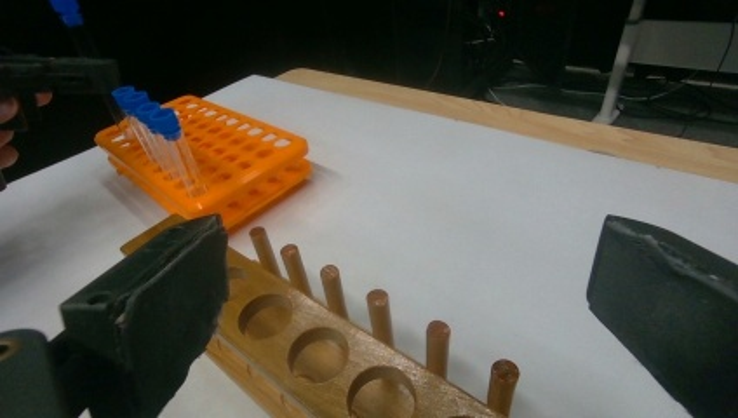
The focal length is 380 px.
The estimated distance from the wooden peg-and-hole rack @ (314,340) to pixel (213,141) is 28.5 centimetres.
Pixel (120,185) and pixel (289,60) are 125.8 centimetres apart.
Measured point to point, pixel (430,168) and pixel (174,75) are 105.4 centimetres apart.
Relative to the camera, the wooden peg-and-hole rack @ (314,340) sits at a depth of 15.3 centimetres.
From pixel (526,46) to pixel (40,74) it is 199.0 centimetres.
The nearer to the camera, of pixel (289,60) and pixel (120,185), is pixel (120,185).
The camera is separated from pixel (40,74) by 27.6 centimetres.
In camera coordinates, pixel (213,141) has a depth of 37.5 centimetres.
